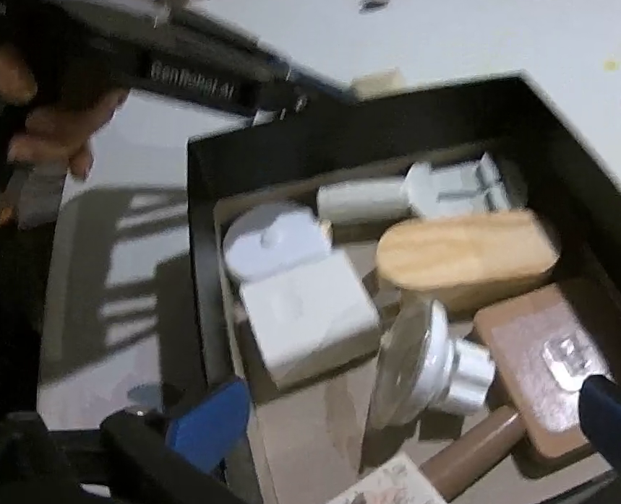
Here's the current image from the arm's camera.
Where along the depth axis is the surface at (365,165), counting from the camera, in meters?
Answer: Around 0.281 meters.
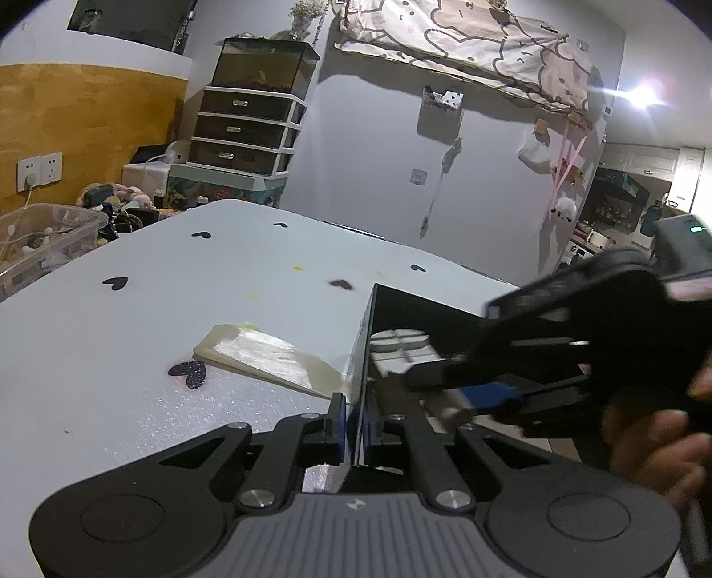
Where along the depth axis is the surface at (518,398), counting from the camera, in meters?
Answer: Around 0.162 meters.
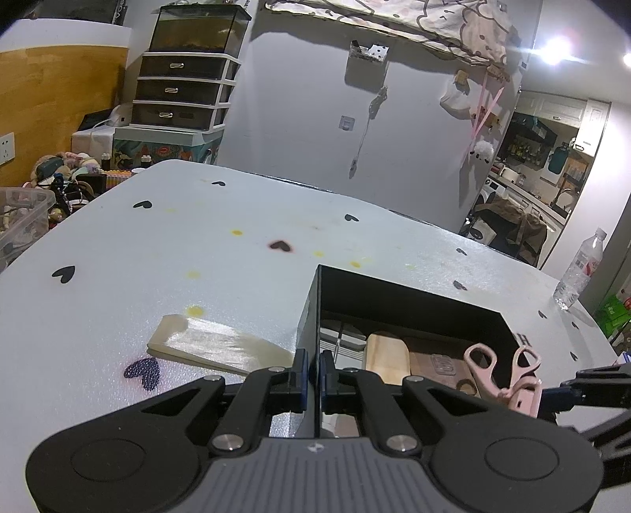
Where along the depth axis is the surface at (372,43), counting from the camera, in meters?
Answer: Around 0.792 meters.
